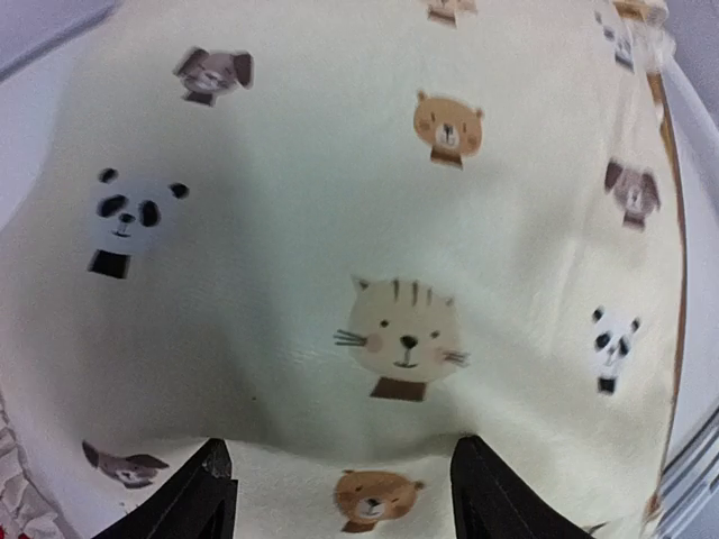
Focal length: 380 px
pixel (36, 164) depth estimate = 28.3 centimetres.
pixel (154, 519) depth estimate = 5.5 centimetres.
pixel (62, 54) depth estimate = 31.3 centimetres.
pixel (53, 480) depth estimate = 22.3 centimetres.
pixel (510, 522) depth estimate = 6.1 centimetres.
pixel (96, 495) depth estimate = 22.4 centimetres.
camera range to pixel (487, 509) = 7.3 centimetres.
